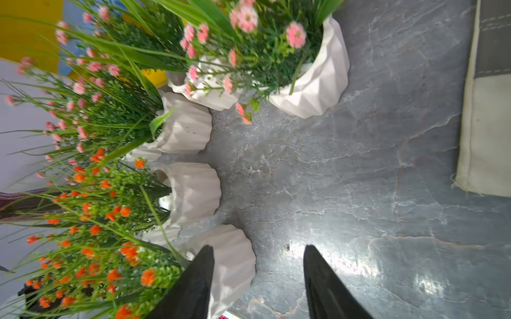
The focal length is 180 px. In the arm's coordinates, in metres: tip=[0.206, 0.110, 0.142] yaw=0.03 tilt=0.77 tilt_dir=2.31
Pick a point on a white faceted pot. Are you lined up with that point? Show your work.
White faceted pot: pixel (192, 203)
Spot straight below the gripper: (319, 211)
Gap right in the image ≈ -0.155 m
Gap up in the image ≈ 0.002 m
Image right, in the arm's axes = (cos(yaw), sin(yaw)) = (cos(0.03), sin(0.03)) = (1.000, 0.030)
Image up, in the arm's axes = (-sin(yaw), cos(yaw)) = (-0.030, 1.000)
Move = gap right × image right + gap up × image up = -0.155 × (1.000, 0.030) + 0.002 × (-0.030, 1.000) = (-0.155, -0.003) m
New position = tip + move = (0.206, 0.110) + (-0.155, -0.003) = (0.051, 0.107) m
Length of the move = √((-0.155)² + (-0.003)²) = 0.155 m
Lined up (within 0.02 m)? 0.155 ≥ 0.02, so no
